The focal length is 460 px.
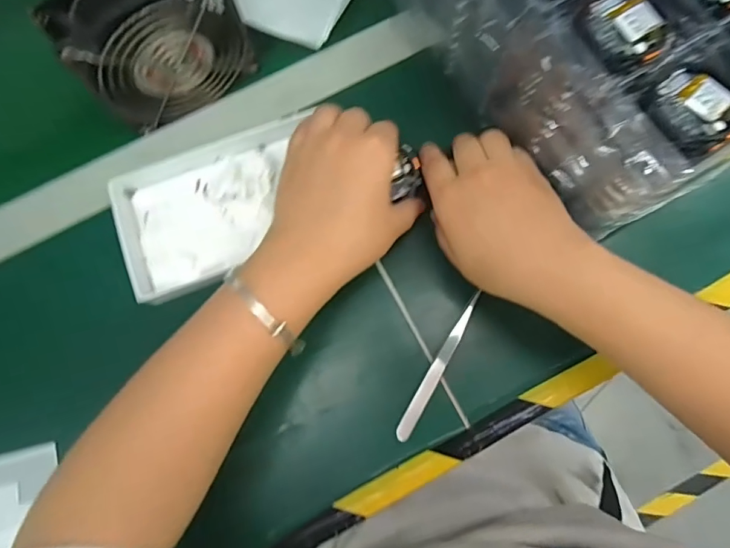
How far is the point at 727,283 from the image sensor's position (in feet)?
1.128

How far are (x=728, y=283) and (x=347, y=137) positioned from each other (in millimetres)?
306

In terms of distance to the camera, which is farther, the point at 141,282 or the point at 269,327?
the point at 141,282

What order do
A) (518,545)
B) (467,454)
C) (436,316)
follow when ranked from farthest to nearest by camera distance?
1. (436,316)
2. (467,454)
3. (518,545)

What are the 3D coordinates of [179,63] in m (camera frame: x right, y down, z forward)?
(-0.138, -0.158, 0.341)

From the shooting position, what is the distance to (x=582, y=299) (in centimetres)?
27.0

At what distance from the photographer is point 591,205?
11.65 inches

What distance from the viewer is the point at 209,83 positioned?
0.374 m

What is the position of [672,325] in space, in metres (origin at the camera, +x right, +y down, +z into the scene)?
(0.167, 0.028, 0.248)

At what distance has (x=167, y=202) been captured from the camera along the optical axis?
0.371 meters

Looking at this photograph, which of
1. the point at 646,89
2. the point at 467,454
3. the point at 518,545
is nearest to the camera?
the point at 646,89

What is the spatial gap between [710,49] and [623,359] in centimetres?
18.1

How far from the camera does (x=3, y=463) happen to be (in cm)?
57.7

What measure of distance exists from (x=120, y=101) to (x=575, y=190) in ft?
1.076

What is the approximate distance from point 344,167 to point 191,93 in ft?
0.614

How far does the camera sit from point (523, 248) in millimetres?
282

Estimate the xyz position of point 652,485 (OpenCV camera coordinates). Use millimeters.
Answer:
(673, 493, 1084)

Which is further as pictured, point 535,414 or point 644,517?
point 644,517

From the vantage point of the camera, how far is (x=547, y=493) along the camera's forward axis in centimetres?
42.3

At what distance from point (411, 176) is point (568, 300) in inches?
5.67

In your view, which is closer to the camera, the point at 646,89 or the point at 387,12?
the point at 646,89

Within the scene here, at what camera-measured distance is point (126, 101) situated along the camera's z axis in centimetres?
33.9

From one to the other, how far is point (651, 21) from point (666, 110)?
0.055 meters
